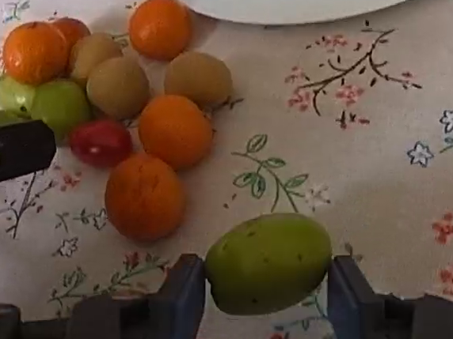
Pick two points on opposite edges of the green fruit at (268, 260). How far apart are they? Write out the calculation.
Actual size: about 2.4 cm
Edge pixels: (257, 217), (282, 309)
Size in the image = sqrt((282 - 257)^2 + (309 - 217)^2) = 95 px
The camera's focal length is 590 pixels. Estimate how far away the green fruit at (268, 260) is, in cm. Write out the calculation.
Depth = focal length * actual size / size in the image = 590 * 2.4 / 95 = 14.9 cm
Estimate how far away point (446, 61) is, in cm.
23.4
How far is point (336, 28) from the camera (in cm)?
26.0
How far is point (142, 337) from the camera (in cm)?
9.1
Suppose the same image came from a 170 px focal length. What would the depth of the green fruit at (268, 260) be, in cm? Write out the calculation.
Depth = focal length * actual size / size in the image = 170 * 2.4 / 95 = 4.3 cm
